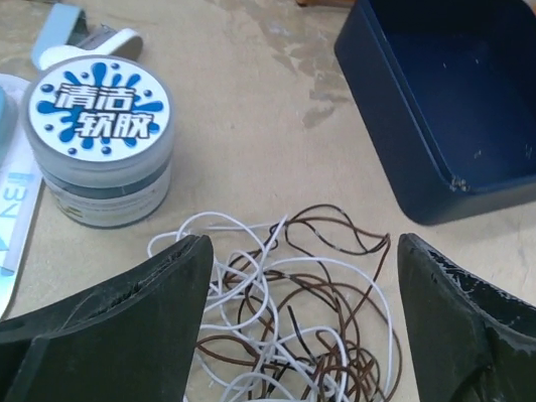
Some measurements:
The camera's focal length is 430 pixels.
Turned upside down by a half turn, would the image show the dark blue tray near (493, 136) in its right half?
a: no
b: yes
a
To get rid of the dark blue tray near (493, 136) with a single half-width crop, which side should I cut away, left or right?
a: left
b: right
b
